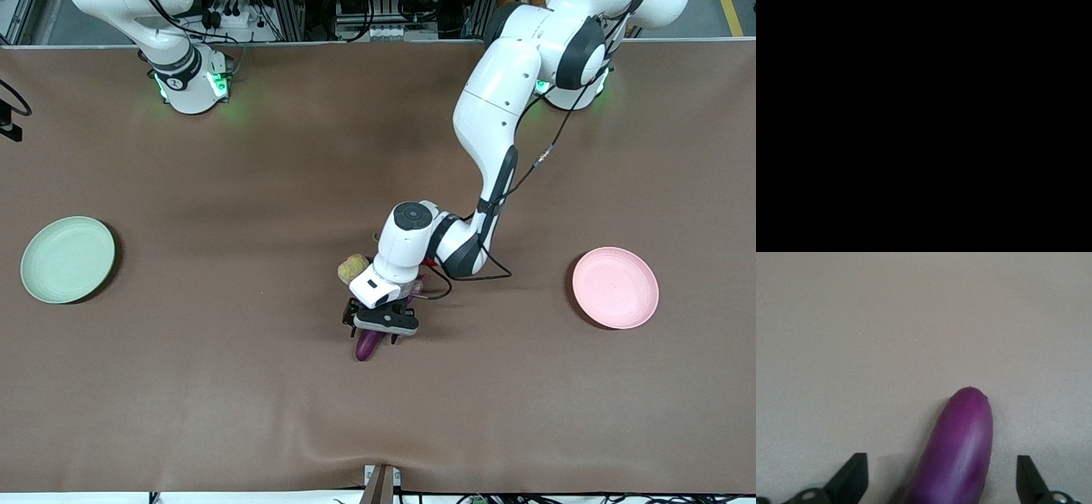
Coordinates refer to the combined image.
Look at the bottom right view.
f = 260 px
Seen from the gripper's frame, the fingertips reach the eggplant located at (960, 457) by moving 0.4 inches to the right, 0.8 inches up and 1.0 inches back.
